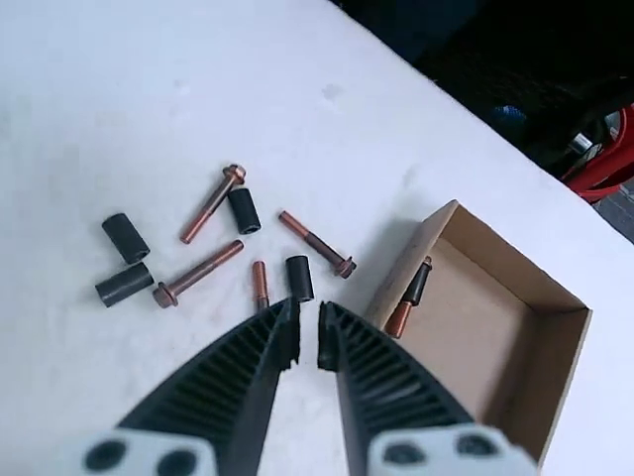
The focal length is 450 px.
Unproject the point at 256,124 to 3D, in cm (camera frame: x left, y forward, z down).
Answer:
(5.9, 37.6, -9.5)

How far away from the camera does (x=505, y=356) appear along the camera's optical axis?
1.253ft

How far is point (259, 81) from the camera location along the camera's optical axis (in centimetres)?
39.0

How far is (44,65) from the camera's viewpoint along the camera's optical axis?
33.4cm

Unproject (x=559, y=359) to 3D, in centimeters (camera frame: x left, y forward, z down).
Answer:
(-18.5, 35.6, 9.6)

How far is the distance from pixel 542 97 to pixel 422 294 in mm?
524

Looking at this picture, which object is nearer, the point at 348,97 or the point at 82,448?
the point at 82,448

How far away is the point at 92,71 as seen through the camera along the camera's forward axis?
345 millimetres

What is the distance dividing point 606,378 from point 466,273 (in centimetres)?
17.1

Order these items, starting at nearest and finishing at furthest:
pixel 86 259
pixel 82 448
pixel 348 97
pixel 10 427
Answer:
pixel 82 448 → pixel 10 427 → pixel 86 259 → pixel 348 97

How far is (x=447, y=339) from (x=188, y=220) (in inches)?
8.92

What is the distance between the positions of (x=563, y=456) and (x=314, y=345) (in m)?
0.24

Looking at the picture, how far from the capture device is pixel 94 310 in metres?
0.29

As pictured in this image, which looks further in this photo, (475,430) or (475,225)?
(475,225)

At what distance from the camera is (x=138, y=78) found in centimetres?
35.5

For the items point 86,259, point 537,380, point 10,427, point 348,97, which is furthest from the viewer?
point 348,97

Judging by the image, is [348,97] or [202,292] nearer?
[202,292]

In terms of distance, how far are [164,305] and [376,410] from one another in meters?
0.25

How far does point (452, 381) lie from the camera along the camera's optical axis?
0.36 metres

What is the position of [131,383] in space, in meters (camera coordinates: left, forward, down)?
(0.124, 0.286, 0.093)

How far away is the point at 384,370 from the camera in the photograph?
0.327 feet

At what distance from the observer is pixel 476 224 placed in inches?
14.36

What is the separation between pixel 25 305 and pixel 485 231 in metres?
0.34
